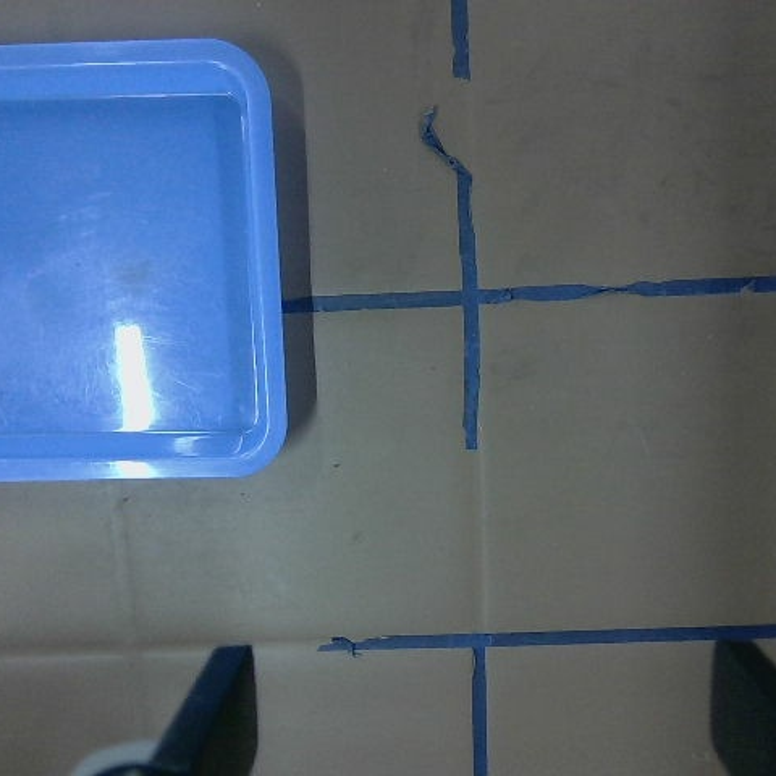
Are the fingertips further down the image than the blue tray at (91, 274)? yes
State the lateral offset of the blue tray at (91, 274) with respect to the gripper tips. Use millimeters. 230 left
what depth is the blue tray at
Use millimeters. 491
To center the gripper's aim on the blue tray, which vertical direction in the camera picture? up
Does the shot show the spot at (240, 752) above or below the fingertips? below
